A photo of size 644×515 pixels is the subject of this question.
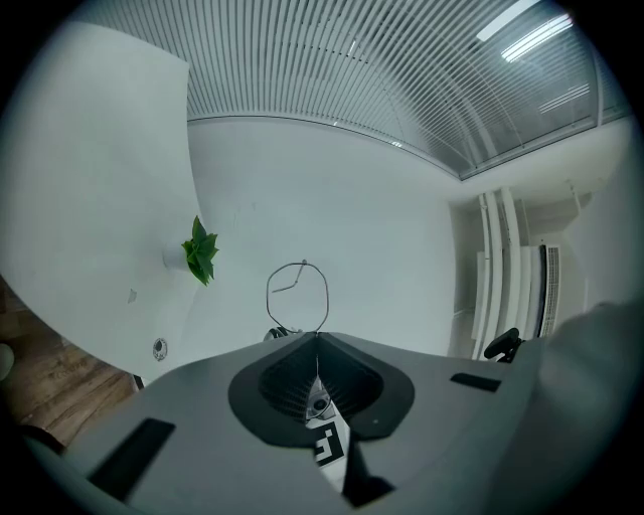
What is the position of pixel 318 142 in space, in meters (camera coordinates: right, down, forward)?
(-0.021, -0.521, 0.597)

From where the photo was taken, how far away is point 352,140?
60.2cm

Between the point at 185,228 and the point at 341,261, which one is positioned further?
the point at 341,261

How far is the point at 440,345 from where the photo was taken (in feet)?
3.43

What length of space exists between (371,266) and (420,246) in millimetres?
476

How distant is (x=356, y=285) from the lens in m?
0.79

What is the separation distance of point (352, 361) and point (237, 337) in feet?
2.34

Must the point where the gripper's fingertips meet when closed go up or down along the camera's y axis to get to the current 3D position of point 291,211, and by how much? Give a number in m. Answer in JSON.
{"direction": "up", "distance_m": 0.269}

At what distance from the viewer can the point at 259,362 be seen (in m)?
0.06

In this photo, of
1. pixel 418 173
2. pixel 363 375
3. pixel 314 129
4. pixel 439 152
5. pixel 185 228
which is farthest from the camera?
pixel 418 173

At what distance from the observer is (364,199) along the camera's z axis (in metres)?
0.84

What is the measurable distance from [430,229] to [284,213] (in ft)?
3.59

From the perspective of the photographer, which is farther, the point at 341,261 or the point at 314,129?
the point at 341,261

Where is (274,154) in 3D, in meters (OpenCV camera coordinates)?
(-0.227, -0.476, 0.612)

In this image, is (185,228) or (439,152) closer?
(185,228)

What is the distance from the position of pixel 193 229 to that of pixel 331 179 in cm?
69.2

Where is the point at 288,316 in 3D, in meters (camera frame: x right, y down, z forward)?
(-0.160, 0.276, 0.663)

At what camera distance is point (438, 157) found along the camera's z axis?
691 mm

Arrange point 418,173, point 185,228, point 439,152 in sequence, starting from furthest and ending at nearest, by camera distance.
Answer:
point 418,173 → point 439,152 → point 185,228

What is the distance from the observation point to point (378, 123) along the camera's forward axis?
543 millimetres

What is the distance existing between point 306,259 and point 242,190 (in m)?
0.44

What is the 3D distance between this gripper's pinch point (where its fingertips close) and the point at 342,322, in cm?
70.2

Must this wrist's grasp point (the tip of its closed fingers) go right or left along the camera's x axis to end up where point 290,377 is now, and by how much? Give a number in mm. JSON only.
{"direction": "left", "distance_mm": 27}

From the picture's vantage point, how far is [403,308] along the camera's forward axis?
0.89 metres

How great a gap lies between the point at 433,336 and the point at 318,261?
1156mm

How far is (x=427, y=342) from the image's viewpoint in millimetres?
972

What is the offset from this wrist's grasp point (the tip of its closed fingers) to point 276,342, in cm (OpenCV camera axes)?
(-3.6, -0.1, -2.7)
